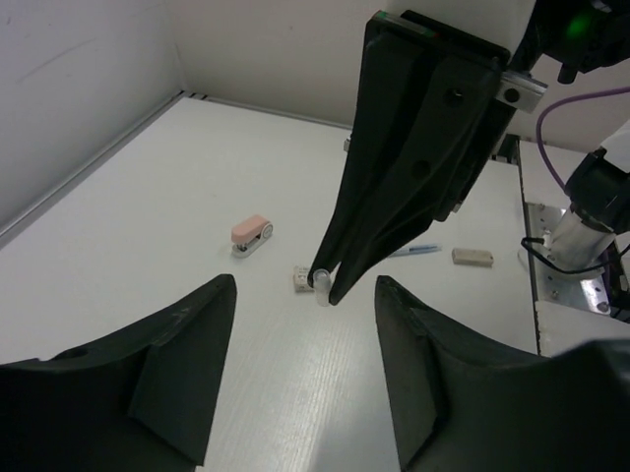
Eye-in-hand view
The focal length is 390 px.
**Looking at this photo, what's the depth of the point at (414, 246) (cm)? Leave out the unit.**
55.1

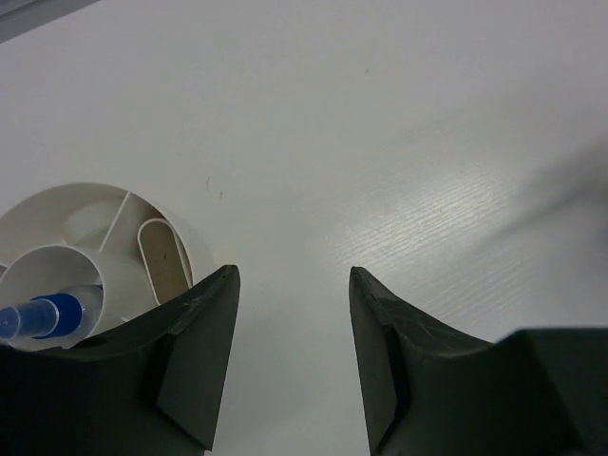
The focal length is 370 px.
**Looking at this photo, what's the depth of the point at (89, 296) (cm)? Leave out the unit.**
20.2

